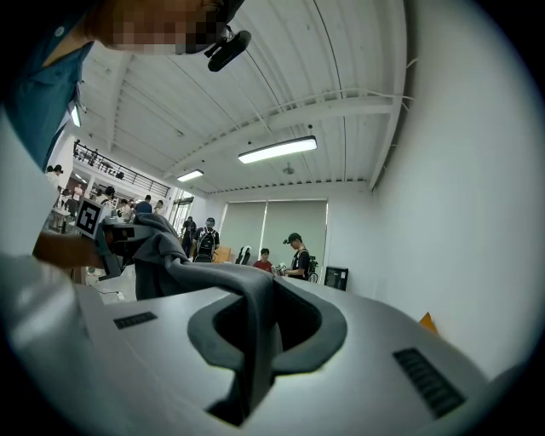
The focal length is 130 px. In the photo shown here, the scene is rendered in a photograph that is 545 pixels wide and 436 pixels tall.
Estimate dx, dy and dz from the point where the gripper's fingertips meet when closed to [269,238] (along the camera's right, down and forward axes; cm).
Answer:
(-8.2, 58.2, 333.6)

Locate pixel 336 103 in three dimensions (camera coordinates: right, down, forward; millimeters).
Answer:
(688, -1197, 1044)

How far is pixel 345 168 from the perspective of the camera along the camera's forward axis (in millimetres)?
2220

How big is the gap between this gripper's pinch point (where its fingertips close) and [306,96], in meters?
1.735

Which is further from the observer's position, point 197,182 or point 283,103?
point 197,182

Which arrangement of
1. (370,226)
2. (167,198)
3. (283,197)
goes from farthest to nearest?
(167,198) → (283,197) → (370,226)

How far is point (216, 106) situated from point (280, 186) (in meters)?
2.435

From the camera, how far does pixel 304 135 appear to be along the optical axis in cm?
169.3

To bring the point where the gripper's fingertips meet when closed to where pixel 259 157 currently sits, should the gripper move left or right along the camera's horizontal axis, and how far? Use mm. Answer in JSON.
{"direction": "left", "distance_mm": 191}

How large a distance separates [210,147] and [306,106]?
169.0 centimetres

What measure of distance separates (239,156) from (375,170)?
7.286 feet

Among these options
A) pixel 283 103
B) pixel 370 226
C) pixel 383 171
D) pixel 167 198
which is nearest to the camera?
pixel 283 103

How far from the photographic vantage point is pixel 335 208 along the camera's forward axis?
107.46 inches

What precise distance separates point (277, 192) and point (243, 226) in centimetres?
145.5

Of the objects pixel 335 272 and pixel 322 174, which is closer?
pixel 335 272

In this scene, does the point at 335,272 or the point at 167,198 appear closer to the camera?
the point at 335,272

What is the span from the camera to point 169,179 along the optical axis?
11.017 feet

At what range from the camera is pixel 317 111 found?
114.8 centimetres

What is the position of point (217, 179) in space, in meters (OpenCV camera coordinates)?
(-1.611, -1.031, 3.521)

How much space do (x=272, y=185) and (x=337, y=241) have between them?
7.095 feet

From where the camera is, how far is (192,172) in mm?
2547

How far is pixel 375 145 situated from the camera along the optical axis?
4.883ft

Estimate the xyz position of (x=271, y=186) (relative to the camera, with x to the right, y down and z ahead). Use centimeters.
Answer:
(-4.5, -80.4, 357.5)

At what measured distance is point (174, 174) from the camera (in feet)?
10.462

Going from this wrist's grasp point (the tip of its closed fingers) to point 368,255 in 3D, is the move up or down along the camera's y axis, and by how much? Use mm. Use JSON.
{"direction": "down", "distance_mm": 767}

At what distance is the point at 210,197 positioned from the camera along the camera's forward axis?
485.8 cm

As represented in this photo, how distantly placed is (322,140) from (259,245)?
2.896 m
